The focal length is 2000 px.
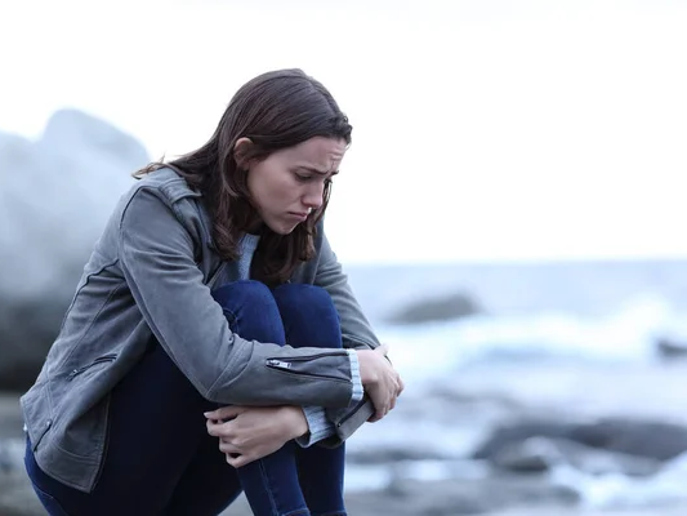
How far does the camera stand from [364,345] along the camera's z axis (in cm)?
350

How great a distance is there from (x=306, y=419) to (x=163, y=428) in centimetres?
21

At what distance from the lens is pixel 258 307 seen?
2.96m

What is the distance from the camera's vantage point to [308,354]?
295cm

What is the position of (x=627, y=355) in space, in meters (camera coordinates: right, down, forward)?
(2.85, 0.98, 20.07)

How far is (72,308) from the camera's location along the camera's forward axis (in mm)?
3149

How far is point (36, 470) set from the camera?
3095 mm

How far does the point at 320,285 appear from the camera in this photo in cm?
354

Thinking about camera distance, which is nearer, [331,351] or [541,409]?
[331,351]

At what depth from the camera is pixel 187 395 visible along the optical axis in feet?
9.80

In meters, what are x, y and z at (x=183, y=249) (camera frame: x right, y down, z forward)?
(-0.24, -0.01, 2.98)

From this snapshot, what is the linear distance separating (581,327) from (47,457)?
2134cm

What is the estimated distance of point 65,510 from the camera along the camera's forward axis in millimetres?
3110

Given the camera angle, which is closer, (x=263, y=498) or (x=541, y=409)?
(x=263, y=498)

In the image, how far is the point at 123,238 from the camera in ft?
9.75

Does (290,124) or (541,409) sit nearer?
(290,124)

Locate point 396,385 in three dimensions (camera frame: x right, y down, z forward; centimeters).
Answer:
(9, 21, 327)

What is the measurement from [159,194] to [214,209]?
15 centimetres

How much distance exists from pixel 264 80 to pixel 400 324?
23.1 meters

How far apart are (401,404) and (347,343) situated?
31.3ft

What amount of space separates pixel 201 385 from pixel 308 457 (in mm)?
439
